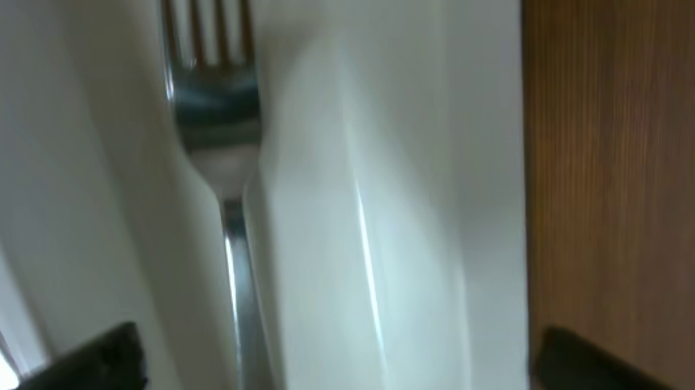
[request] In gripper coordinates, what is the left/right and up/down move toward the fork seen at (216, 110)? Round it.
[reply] The gripper should go 4cm to the left and 4cm up.
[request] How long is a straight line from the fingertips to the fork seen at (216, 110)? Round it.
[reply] The fork seen at (216, 110) is 7cm away.
